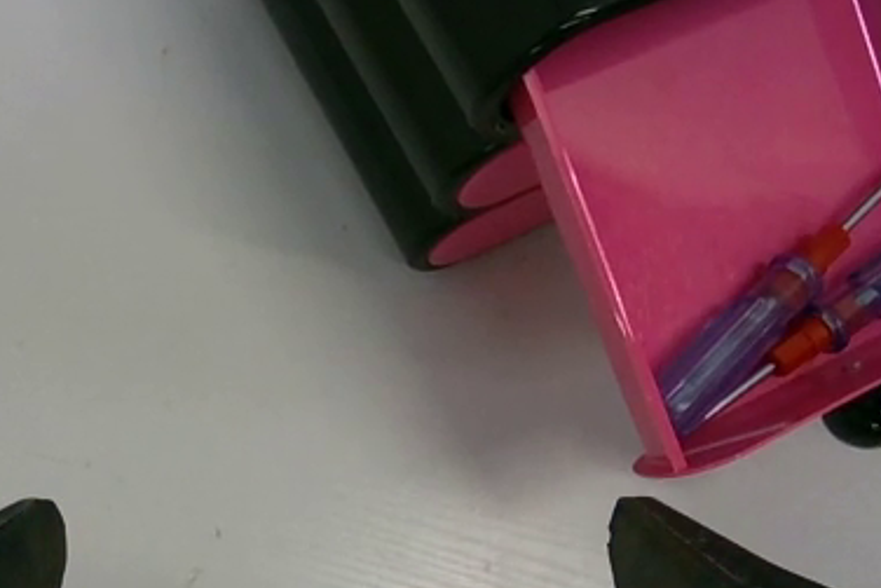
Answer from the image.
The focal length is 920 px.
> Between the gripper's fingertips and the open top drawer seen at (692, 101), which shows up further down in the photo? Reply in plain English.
The gripper's fingertips are further down in the photo.
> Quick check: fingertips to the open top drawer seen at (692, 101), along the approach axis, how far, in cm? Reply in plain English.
The open top drawer seen at (692, 101) lies ahead of the gripper tips, along the gripper axis, by 20.1 cm.
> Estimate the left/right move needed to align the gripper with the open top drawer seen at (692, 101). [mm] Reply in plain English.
The sideways correction needed to align the end effector with the open top drawer seen at (692, 101) is 118 mm to the right.
